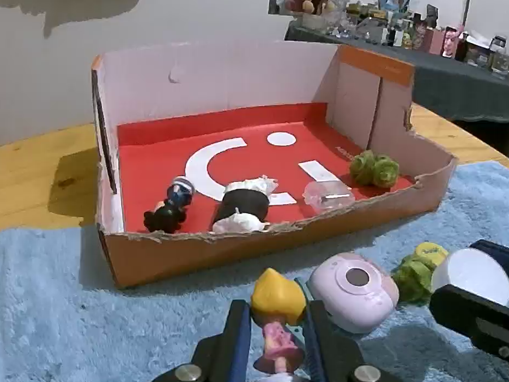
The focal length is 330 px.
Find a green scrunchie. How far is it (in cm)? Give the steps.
Location: (375, 169)
Edges: (349, 166), (399, 172)
Size in the image = sqrt((399 - 349)**2 + (172 - 166)**2) = 50 px
Actual size ~ 4.4 cm
Distance = focal length * actual size / size in the image = 330 * 4.4 / 50 = 29.0 cm
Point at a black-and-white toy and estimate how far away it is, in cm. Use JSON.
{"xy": [247, 205], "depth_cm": 22.4}
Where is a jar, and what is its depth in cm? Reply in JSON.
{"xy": [476, 276], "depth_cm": 12.8}
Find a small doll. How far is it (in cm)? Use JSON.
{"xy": [278, 328], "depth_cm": 11.5}
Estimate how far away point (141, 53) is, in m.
0.28
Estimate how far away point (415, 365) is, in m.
0.17
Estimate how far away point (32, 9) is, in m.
0.75
